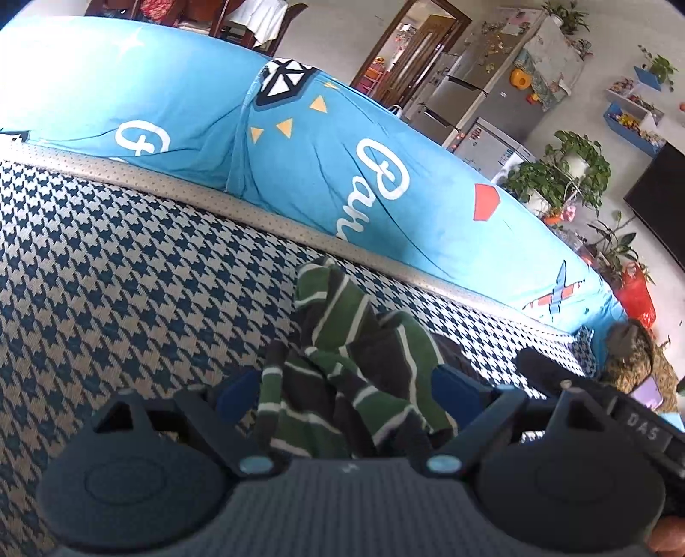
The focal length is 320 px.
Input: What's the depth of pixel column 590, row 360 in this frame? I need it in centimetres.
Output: Maybe 64.3 cm.
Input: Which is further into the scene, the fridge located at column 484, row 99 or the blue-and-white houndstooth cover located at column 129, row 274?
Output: The fridge sits farther back.
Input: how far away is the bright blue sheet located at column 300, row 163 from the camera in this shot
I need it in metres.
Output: 0.348 m or so.
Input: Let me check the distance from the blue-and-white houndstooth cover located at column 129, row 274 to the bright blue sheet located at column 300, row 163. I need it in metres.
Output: Roughly 0.225 m in a straight line.
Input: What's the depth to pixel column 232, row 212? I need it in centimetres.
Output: 33.3 cm from the camera.
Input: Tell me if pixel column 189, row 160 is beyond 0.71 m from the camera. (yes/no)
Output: no
